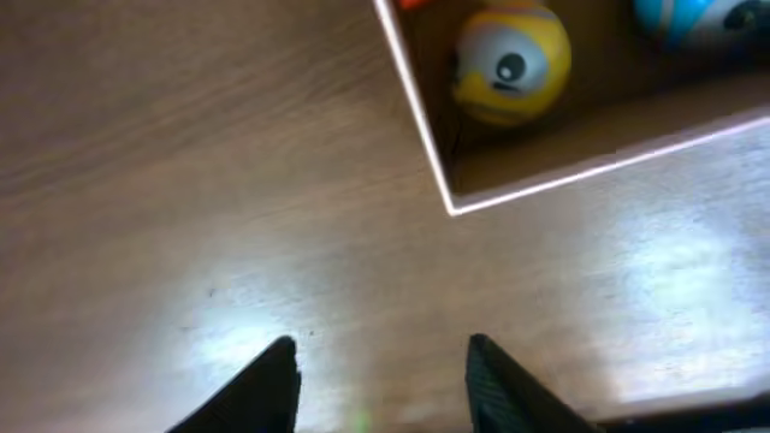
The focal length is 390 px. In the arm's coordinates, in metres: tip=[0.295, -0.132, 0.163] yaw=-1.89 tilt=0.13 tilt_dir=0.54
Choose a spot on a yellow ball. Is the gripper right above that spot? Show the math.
Yellow ball: pixel (514, 53)
Where the gripper would land: (413, 175)
Error right in the picture ≈ 0.044 m
Error up in the picture ≈ 0.073 m
Picture right, in the arm's axes = (cos(yaw), sin(yaw)) = (cos(-1.89), sin(-1.89)) = (-0.314, -0.949)
Picture up, in the arm's axes = (-sin(yaw), cos(yaw)) = (0.949, -0.314)
Move = error right × picture right + error up × picture up = 0.044 × (-0.314, -0.949) + 0.073 × (0.949, -0.314) = (0.055, -0.065) m
Target = tip + move = (0.295, -0.132) + (0.055, -0.065) = (0.350, -0.197) m
Distance to move = √(0.055² + (-0.065)²) = 0.085 m
Lined up (within 0.02 m)? 0.085 ≥ 0.02, so no
